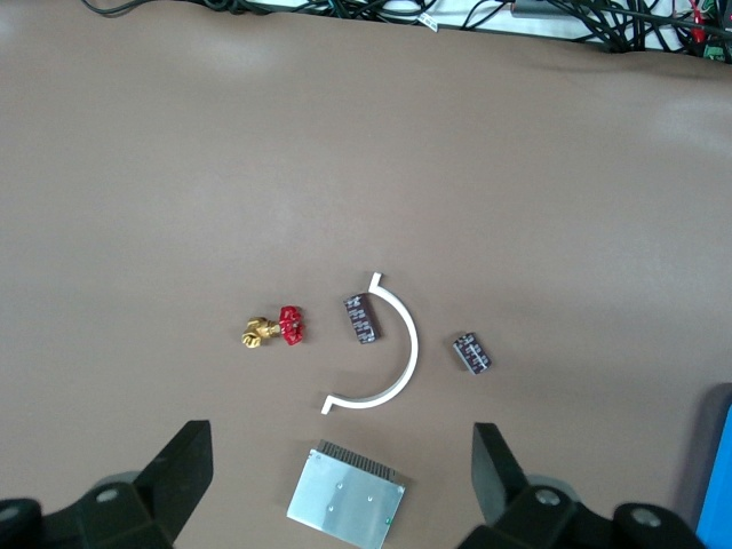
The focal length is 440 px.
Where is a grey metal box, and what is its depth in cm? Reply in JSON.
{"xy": [347, 498], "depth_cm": 56.8}
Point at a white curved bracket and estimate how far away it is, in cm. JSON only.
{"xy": [334, 399], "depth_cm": 57.9}
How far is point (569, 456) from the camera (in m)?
0.580
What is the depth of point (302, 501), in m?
0.573
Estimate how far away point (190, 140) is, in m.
0.599
